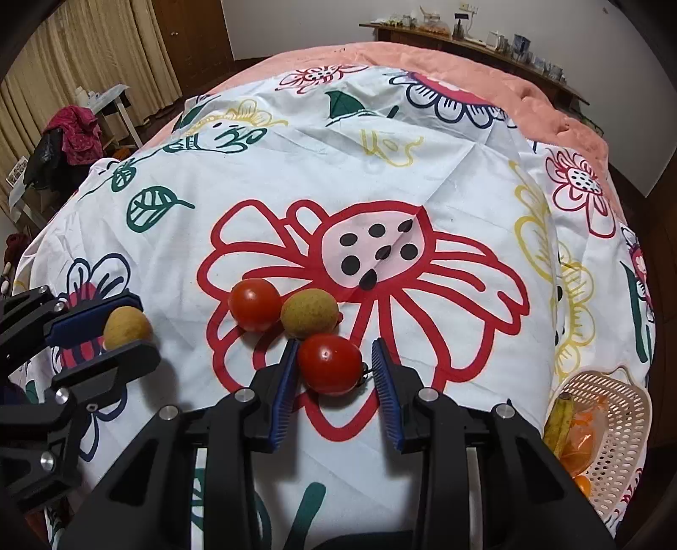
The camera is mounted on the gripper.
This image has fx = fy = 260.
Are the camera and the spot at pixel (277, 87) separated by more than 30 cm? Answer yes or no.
Yes
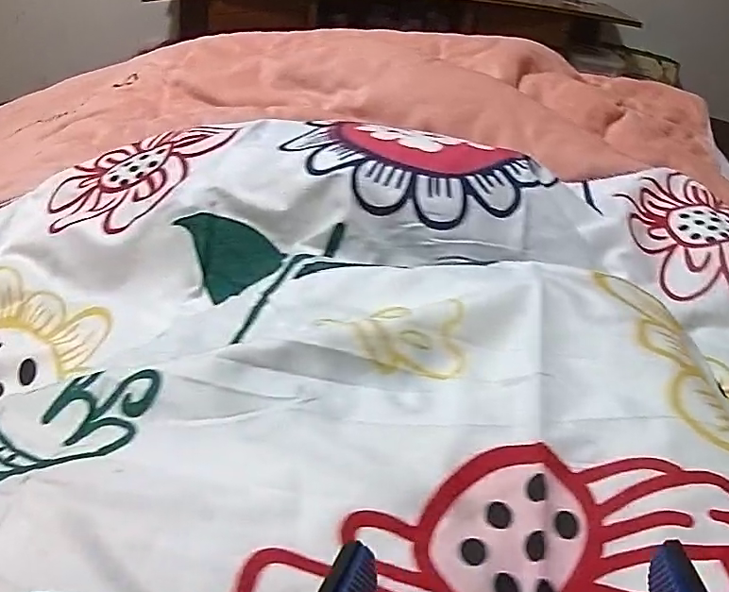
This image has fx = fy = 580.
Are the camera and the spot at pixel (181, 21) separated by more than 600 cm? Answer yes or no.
No
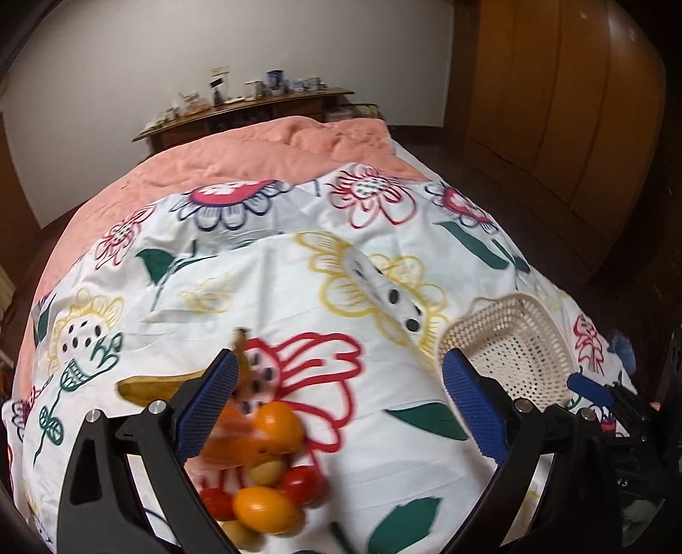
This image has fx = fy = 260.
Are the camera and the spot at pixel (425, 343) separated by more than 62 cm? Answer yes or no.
No
